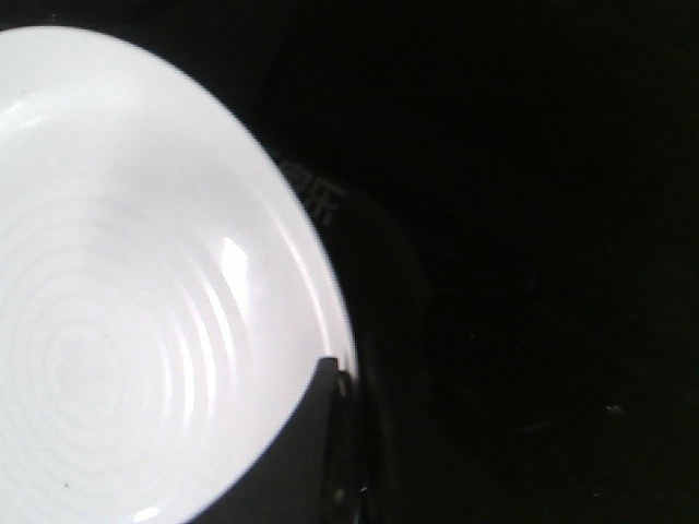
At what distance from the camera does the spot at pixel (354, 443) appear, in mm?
83 millimetres.
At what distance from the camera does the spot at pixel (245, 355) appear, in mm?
133 millimetres.
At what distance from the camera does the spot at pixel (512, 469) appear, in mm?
179 millimetres.
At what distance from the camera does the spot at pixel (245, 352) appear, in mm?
133 millimetres.
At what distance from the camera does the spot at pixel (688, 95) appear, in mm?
177 millimetres.
